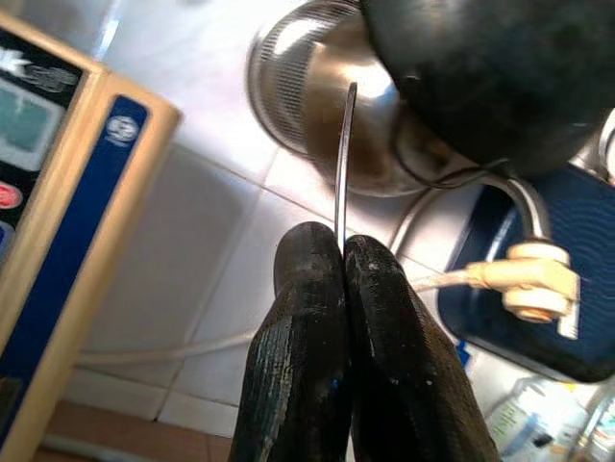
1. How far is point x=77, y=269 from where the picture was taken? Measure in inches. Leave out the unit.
8.2
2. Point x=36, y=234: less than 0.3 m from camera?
Yes.
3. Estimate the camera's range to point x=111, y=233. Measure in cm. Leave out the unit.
21.2
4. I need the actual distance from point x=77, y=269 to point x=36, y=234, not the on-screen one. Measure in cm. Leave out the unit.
2.7
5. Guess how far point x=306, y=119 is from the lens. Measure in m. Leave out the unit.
0.339
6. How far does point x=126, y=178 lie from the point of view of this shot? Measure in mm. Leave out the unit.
209
